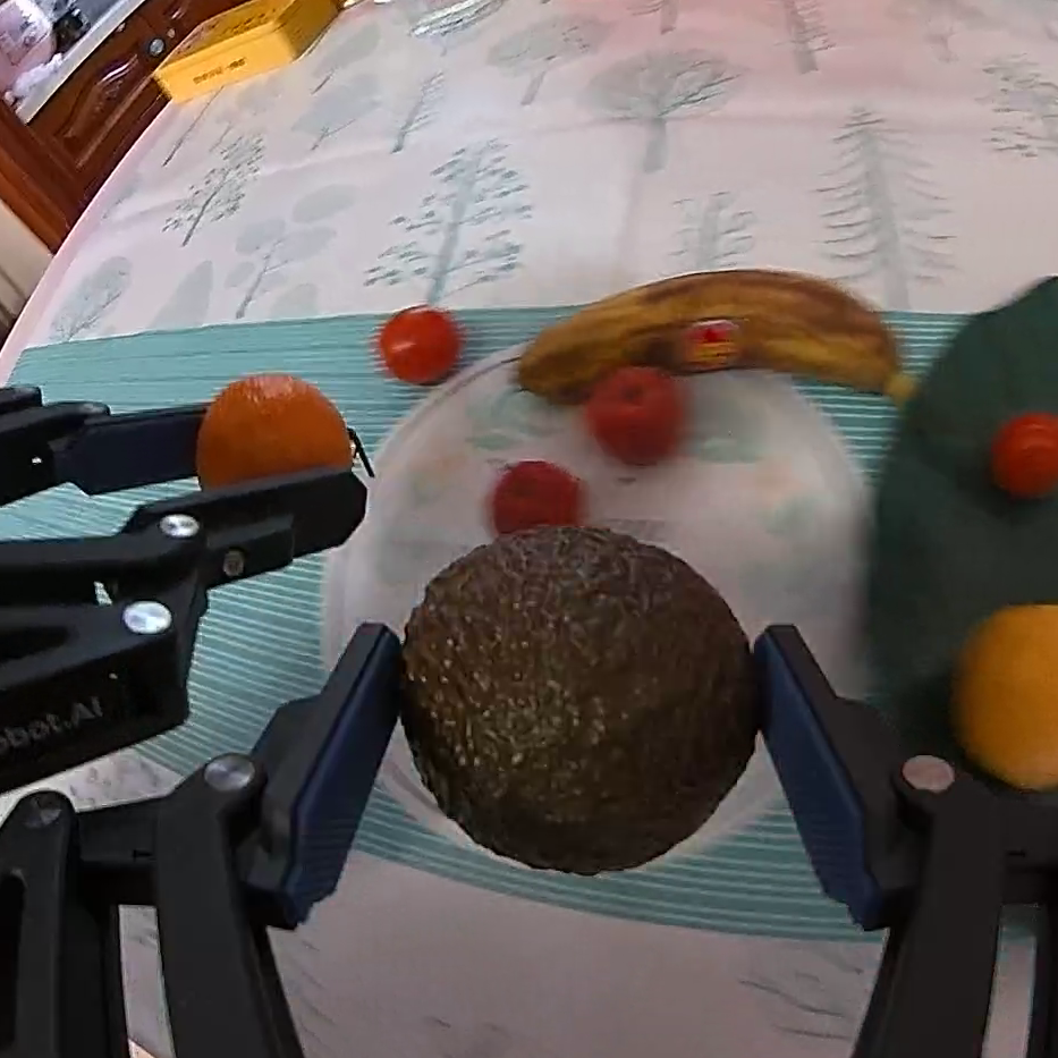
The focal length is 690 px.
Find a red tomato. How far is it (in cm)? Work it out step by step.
Location: (419, 344)
Endpoints: (409, 384), (429, 306)
Apparent size = sqrt((429 - 409)^2 + (384 - 306)^2) = 81 px
Real size ≈ 3.4 cm
Depth = focal length * real size / apparent size = 690 * 3.4 / 81 = 29.0 cm
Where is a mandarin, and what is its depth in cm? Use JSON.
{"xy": [269, 429], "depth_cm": 14.1}
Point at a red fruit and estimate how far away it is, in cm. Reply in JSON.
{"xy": [1034, 454], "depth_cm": 18.7}
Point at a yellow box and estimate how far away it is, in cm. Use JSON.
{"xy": [246, 43], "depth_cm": 51.3}
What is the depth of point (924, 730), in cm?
16.5
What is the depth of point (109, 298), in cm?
41.9
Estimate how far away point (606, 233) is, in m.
0.31
